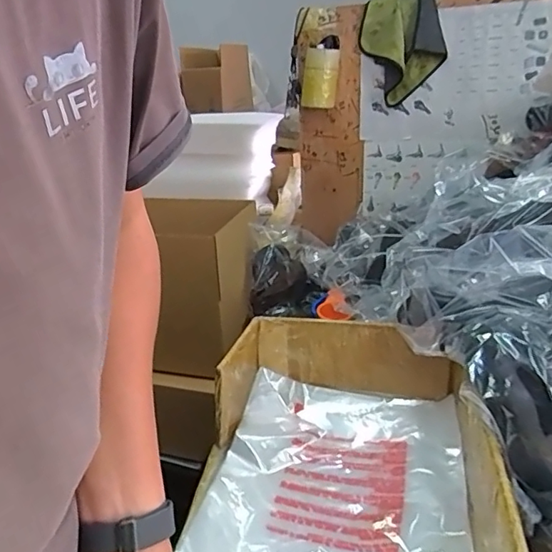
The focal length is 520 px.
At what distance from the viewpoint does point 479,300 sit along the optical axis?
0.598m

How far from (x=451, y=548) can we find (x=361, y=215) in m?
0.891

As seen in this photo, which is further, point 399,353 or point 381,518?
point 399,353

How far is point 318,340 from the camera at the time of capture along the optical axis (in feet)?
2.575

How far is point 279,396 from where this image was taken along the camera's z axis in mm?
805

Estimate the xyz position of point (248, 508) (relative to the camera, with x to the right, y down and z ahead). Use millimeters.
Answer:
(-36, 284, 669)

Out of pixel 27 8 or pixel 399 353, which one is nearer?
pixel 27 8

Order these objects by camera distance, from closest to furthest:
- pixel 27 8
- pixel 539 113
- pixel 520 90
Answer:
pixel 27 8, pixel 539 113, pixel 520 90

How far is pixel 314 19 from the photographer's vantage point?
120.4 centimetres

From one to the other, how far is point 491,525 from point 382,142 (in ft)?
2.970

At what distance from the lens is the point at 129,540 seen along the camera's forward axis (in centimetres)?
38.1

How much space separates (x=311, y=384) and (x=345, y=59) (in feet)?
2.657

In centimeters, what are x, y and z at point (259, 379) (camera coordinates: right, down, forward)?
(-2.6, 15.5, 80.4)

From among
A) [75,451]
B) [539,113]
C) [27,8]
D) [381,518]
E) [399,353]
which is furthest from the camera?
[539,113]

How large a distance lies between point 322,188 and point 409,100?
29.7 cm

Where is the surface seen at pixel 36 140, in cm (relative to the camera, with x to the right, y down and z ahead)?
(-10.7, -6.1, 21.9)

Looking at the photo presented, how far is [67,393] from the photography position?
0.279 meters

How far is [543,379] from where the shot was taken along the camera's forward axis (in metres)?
0.510

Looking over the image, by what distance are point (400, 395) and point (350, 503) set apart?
0.179 m

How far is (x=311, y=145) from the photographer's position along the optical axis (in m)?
1.328

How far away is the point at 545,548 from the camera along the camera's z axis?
0.501m

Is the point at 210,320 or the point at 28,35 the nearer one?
the point at 28,35

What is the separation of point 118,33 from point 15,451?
22.1 centimetres
